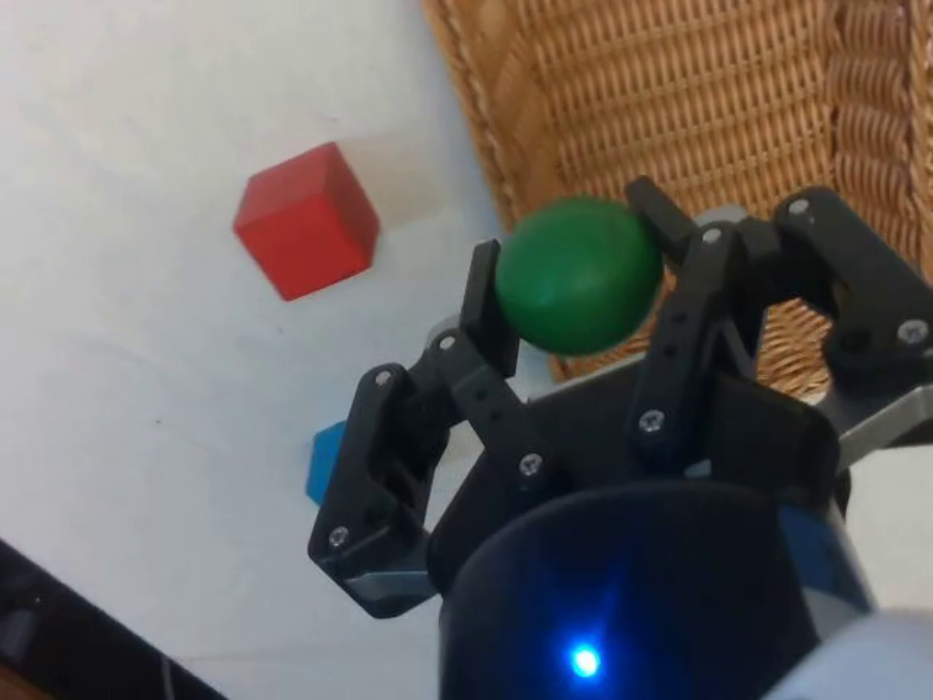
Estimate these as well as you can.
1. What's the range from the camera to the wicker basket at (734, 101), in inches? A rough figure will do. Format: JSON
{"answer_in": 16}
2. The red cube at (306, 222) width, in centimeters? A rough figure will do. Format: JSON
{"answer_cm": 7}
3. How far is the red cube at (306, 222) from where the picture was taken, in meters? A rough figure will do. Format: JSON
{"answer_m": 0.41}
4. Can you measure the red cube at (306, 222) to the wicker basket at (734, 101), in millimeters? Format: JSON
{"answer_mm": 206}
